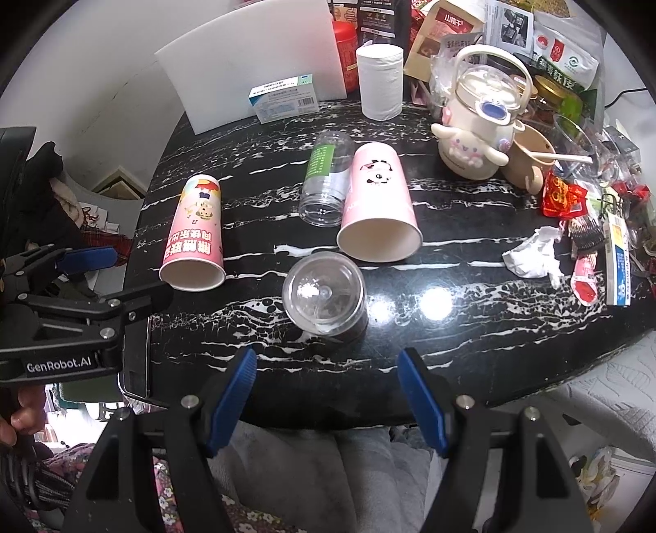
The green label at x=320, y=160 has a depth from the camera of 285 millimeters.
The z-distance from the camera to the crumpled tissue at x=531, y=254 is 232 millimeters.
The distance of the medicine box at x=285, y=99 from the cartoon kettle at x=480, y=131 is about 334 millimeters.
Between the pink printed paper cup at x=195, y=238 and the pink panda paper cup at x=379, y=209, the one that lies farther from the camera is the pink printed paper cup.
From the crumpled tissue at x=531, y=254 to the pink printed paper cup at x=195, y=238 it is 410 millimeters.
